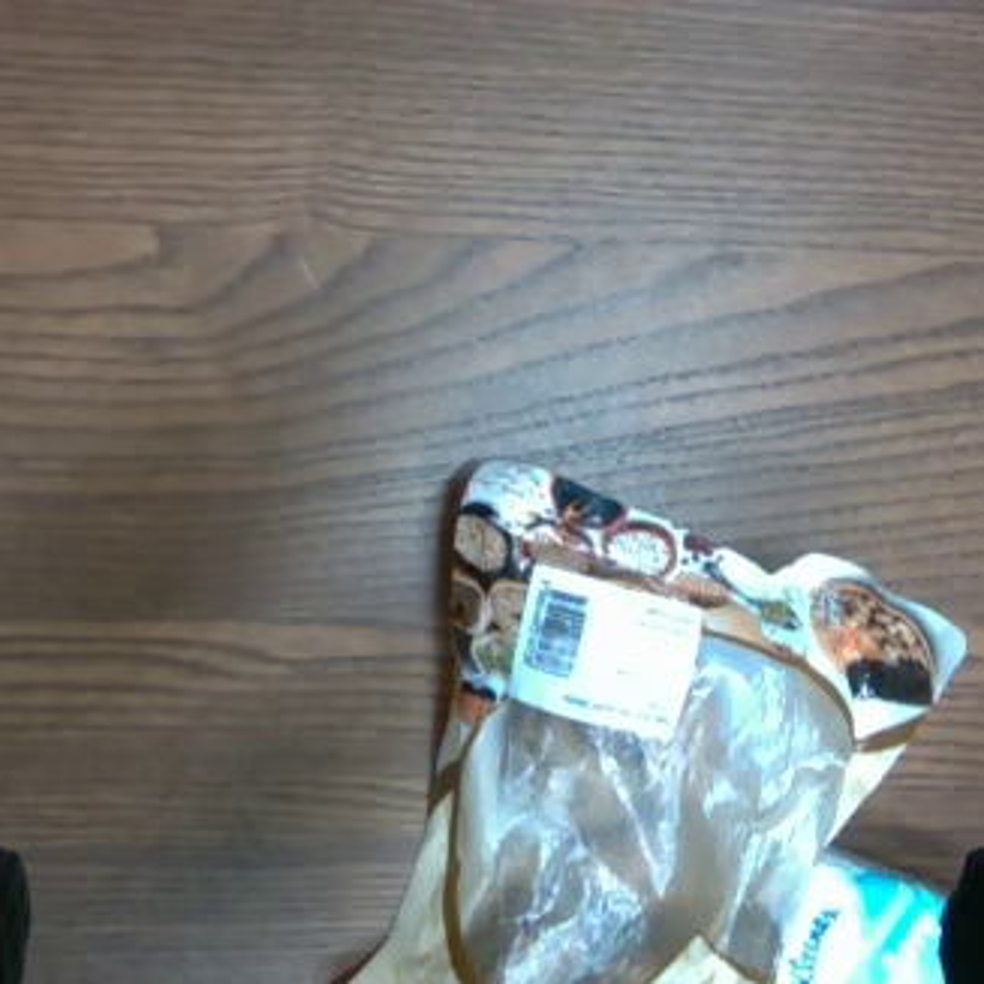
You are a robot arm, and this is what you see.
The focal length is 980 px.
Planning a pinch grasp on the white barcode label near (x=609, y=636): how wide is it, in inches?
That'd be about 1.9 inches.
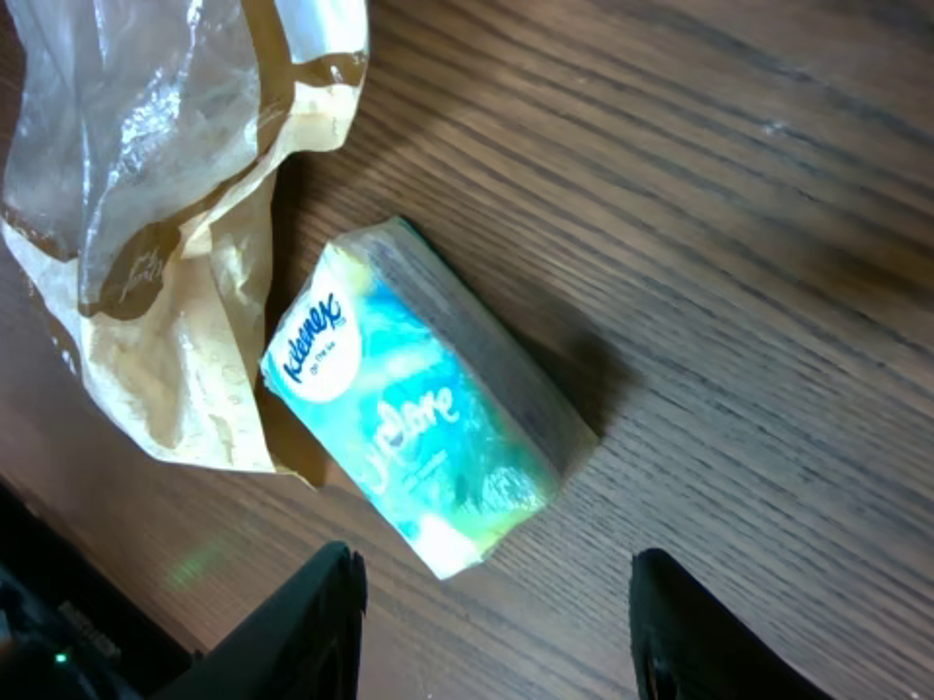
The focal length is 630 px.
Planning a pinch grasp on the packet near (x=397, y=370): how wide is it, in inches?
That'd be about 2.8 inches.
